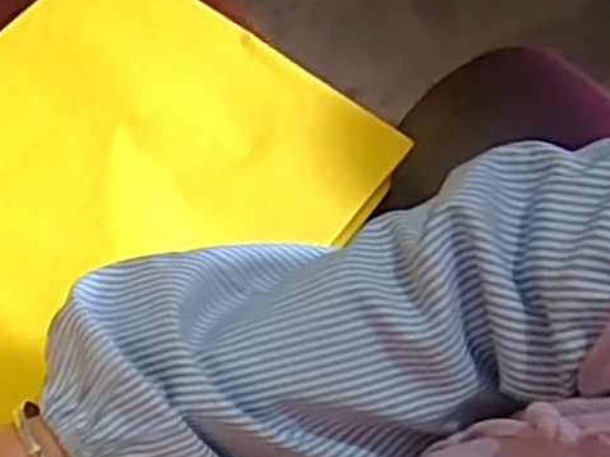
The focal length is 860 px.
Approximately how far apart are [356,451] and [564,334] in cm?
10.4

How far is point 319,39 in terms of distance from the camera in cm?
144.2

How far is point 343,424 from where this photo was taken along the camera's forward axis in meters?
0.40

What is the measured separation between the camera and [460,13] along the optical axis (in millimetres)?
1650

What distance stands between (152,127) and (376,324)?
0.26 m

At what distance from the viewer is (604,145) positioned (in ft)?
1.27

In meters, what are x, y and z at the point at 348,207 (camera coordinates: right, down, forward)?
(0.022, -0.014, 0.588)

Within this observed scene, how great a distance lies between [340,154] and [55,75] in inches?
8.02

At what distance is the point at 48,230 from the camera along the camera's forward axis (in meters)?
0.53

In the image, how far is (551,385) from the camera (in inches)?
14.41

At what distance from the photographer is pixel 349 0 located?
1.48 m

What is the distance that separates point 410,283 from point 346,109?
26.4cm

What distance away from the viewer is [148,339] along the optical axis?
378 millimetres

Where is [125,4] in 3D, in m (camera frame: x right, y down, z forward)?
(-0.131, -0.162, 0.613)

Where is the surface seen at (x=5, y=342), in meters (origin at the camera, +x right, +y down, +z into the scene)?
(-0.173, 0.066, 0.473)

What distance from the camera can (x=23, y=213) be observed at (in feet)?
1.74
